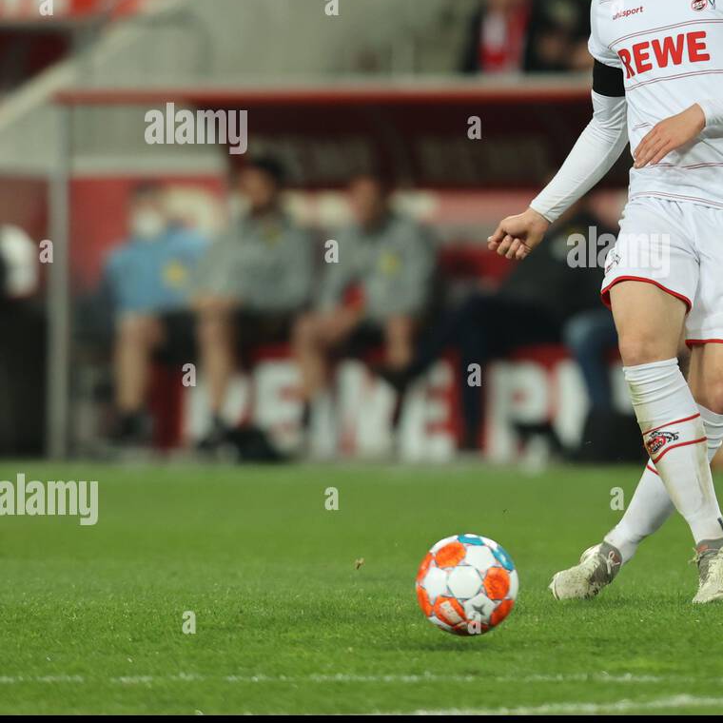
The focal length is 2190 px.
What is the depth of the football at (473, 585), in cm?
571.5
